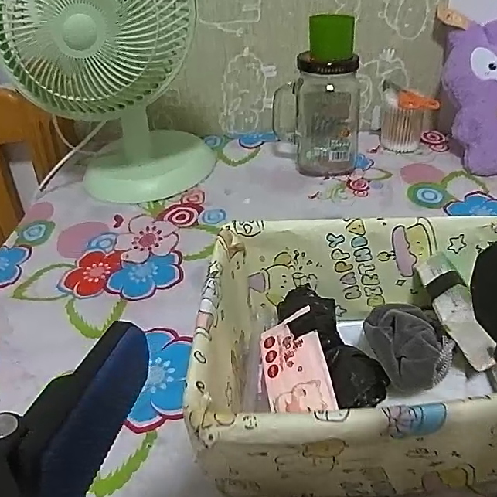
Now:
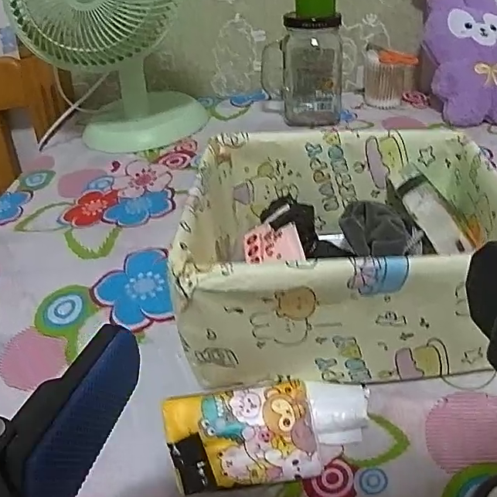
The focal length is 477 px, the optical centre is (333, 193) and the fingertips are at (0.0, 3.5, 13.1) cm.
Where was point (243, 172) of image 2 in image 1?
[258, 261]
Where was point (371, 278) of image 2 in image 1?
[405, 427]
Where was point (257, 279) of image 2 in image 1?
[283, 432]
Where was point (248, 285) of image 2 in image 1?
[274, 439]
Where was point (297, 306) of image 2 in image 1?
[325, 449]
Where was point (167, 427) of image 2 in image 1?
out of view
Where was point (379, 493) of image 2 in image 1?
out of view
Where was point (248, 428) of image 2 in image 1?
out of view
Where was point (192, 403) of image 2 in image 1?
out of view
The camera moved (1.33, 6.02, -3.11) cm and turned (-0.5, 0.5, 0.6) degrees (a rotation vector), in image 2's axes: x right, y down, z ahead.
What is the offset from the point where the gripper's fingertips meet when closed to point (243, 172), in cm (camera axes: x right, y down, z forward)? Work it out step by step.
In image 1: (258, 261)
Lens distortion: small
With the camera's turn undone = (258, 261) rotated by (0.5, -0.5, -0.6) degrees = (255, 258)
Parallax in y = 258 - 172 = 86 px
Pixels from centre = 258 - 193 = 65 px
Depth = (focal length × move down - pixels from centre × move ahead) / parallax = (477 × 6.02 - 65 × (-3.11)) / 86 = (2871.54 - (-202.15)) / 86 = 3073.69 / 86 = 35.7 cm
Right of the camera = (x - centre x) × depth / focal length = (243 - 333) × 35.7 / 477 = -6.7 cm
Down from the camera = (y - centre y) × depth / focal length = (172 - 193) × 35.7 / 477 = -1.6 cm
From the fingertips = (right, down, depth) - fingertips = (-6.7, -1.6, 35.7) - (0.0, 3.5, 13.1) = (-6.7, -5.1, 22.6) cm
Would the fingertips close on that exact spot? no
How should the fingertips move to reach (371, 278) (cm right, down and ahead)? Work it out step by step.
In image 1: (405, 427)
Lens distortion: too large to triangulate
Depth by eye ≈ 22.1 cm
Right of the camera = (x - centre x) × depth / focal length = (371 - 333) × 22.1 / 477 = 1.8 cm
Down from the camera = (y - centre y) × depth / focal length = (278 - 193) × 22.1 / 477 = 3.9 cm
From the fingertips = (right, down, depth) - fingertips = (1.8, 3.9, 22.1) - (0.0, 3.5, 13.1) = (1.8, 0.4, 9.0) cm
Would the fingertips close on that exact spot? no
